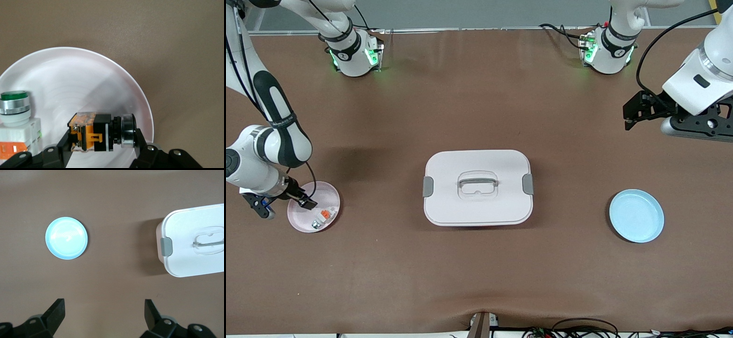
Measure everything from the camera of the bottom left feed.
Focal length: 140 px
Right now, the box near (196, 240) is 44.1 cm from the gripper tips.
